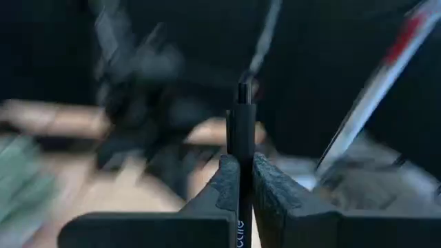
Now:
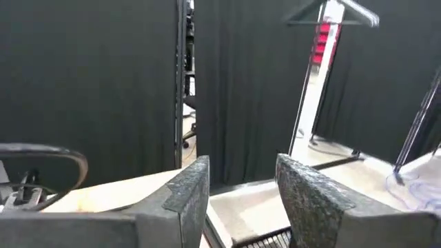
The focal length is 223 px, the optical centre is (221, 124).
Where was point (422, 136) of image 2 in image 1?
out of view
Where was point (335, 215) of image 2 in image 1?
on the gripper
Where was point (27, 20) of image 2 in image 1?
out of view
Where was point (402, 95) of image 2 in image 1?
out of view
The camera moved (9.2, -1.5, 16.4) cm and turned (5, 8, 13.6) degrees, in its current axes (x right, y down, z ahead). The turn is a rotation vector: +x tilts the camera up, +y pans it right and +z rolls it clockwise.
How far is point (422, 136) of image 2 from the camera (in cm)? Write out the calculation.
Match in image 1: out of view, so can't triangulate
Depth ≈ 205.8 cm
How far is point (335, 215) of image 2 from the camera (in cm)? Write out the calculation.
Match in image 1: it moves with the camera, so can't triangulate
Depth ≈ 6.0 cm
